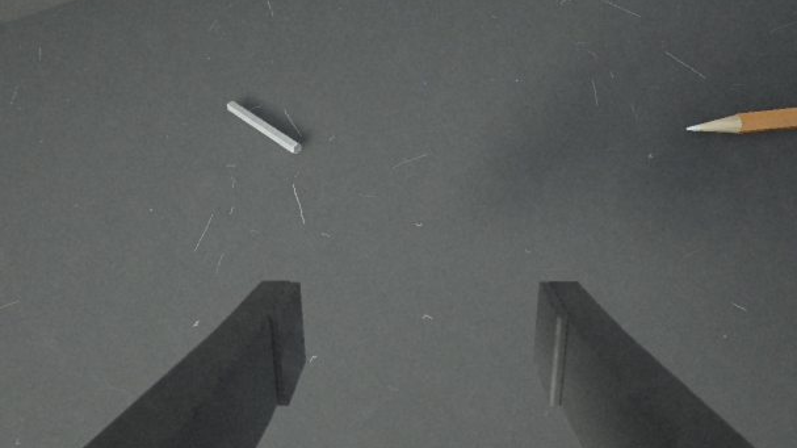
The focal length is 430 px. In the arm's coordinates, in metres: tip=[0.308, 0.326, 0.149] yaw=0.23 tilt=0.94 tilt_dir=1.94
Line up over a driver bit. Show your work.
Driver bit: pixel (264, 128)
Going straight down, the gripper lands at: (449, 379)
Offset right in the picture ~ -0.088 m
Offset up in the picture ~ 0.122 m
Picture right, in the arm's axes = (cos(yaw), sin(yaw)) = (cos(0.23), sin(0.23)) = (0.974, 0.228)
Picture up, in the arm's axes = (-sin(yaw), cos(yaw)) = (-0.228, 0.974)
Move = offset right * picture right + offset up * picture up = -0.088 * (0.974, 0.228) + 0.122 * (-0.228, 0.974) = (-0.114, 0.099) m
Target = tip + move = (0.308, 0.326) + (-0.114, 0.099) = (0.194, 0.425) m
Distance to move = sqrt((-0.114)**2 + 0.099**2) = 0.151 m
Lined up before moving (within 0.02 m)? 0.151 >= 0.02, so no
